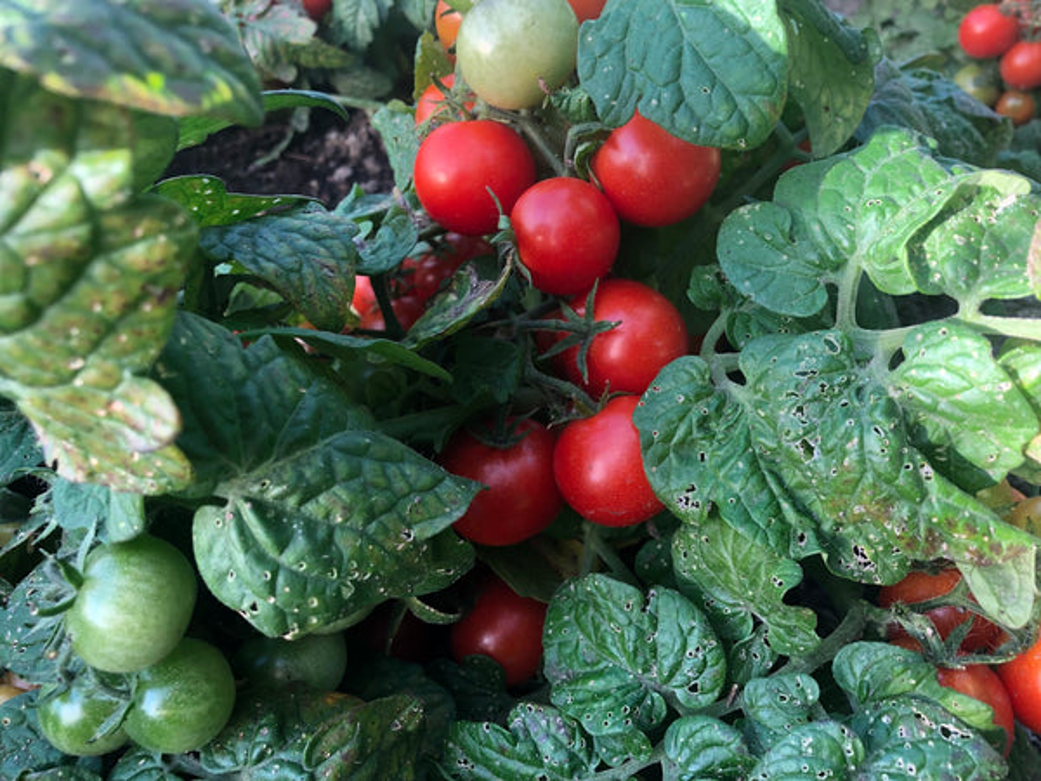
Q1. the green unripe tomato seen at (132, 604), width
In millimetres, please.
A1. ~34 mm.

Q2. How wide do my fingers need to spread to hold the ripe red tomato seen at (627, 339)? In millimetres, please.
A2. ~35 mm.

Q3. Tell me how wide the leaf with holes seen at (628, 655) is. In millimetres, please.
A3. ~51 mm.

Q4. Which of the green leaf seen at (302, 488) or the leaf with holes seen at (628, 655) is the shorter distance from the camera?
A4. The green leaf.

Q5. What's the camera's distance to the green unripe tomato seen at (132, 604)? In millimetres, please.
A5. ~274 mm.

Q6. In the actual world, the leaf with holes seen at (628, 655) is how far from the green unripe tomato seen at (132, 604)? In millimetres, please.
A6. ~134 mm.

